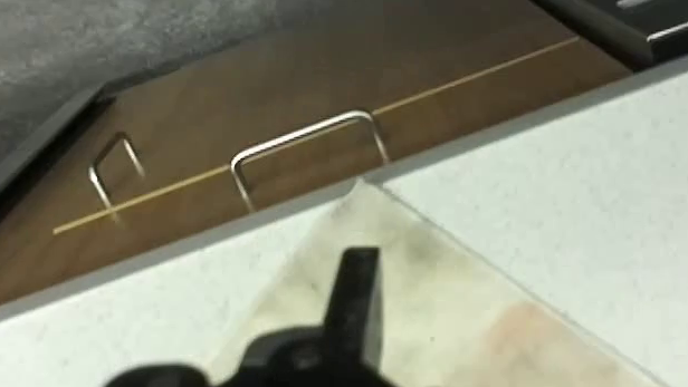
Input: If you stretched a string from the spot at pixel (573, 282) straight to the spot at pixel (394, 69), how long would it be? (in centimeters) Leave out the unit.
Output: 32.0
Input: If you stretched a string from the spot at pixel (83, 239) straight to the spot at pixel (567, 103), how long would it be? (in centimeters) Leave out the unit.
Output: 37.9
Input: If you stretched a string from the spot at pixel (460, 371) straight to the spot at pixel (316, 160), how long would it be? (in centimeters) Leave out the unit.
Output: 17.7
